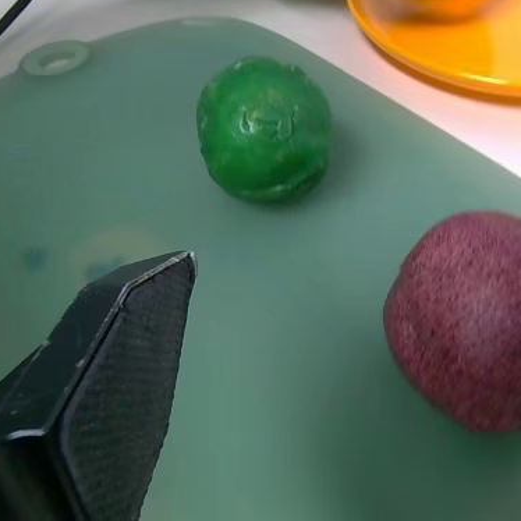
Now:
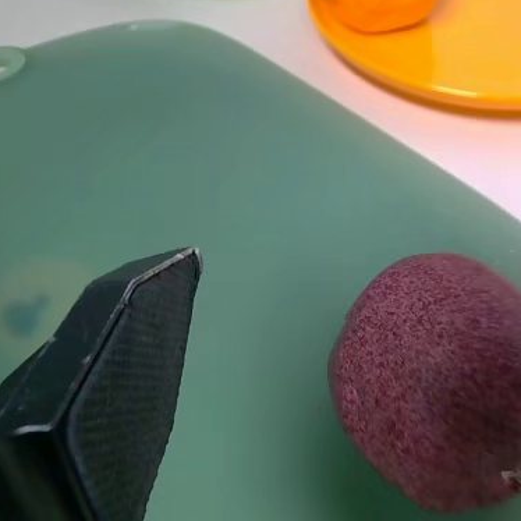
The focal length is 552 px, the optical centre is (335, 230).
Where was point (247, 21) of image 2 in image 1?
[291, 18]
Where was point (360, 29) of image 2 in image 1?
[398, 25]
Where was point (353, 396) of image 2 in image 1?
[409, 331]
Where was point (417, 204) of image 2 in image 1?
[455, 180]
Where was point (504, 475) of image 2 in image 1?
out of view
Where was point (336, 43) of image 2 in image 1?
[377, 37]
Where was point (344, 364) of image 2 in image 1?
[401, 304]
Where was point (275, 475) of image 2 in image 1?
[336, 405]
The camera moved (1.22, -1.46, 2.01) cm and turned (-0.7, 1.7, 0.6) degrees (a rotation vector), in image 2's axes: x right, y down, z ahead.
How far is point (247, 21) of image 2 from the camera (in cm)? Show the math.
Same point in image 1: (291, 18)
Lens distortion: small
Corrected for the turn = (291, 18) rotated by (0.7, -1.7, -0.6) degrees = (272, 10)
Shift in x = 272 - 247 = 25 px
Pixels from centre = 272 - 335 = -63 px
Depth = (focal length × move right - pixels from centre × move ahead) / shift = (552 × 1.22 - (-63) × 2.01) / 25 = (673.44 - (-126.63)) / 25 = 800.07 / 25 = 32.0 cm
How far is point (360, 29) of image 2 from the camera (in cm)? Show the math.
Same point in image 1: (398, 25)
Lens distortion: small
Corrected for the turn = (398, 25) rotated by (0.7, -1.7, -0.6) degrees = (380, 17)
Shift in x = 380 - 360 = 20 px
Pixels from centre = 380 - 335 = 45 px
Depth = (focal length × move right - pixels from centre × move ahead) / shift = (552 × 1.22 - 45 × 2.01) / 20 = (673.44 - 90.45) / 20 = 582.99 / 20 = 29.1 cm
